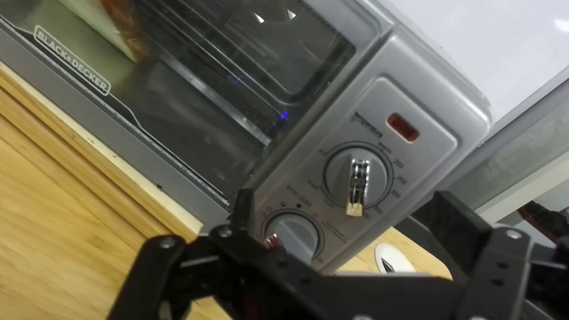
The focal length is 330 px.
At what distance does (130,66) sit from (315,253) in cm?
21.8

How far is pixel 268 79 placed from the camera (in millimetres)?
370

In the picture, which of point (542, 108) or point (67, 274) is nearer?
point (67, 274)

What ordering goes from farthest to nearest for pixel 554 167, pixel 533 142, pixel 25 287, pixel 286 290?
pixel 533 142
pixel 554 167
pixel 25 287
pixel 286 290

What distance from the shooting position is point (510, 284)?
8.4 cm

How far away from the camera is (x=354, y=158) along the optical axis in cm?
19.0

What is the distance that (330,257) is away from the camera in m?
0.222

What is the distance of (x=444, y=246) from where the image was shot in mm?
148

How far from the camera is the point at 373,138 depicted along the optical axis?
0.189 m

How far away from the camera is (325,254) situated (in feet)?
0.727

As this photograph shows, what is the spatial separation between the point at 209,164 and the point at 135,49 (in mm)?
124

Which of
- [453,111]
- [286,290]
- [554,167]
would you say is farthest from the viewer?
[554,167]

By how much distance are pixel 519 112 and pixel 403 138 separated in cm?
60.4

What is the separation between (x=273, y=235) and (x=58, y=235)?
0.527 ft

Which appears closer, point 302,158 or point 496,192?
point 302,158

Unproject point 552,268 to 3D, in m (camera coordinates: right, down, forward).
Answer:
(0.091, 0.036, 0.111)

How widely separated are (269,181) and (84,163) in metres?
0.142

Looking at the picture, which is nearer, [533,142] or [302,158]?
[302,158]

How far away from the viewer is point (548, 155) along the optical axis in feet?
7.868

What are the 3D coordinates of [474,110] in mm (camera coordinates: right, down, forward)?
(105, -29, 182)

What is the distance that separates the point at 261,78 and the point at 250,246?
0.290 meters

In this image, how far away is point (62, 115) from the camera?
9.05 inches

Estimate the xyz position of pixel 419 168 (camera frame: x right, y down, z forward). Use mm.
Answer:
(79, 4, 191)
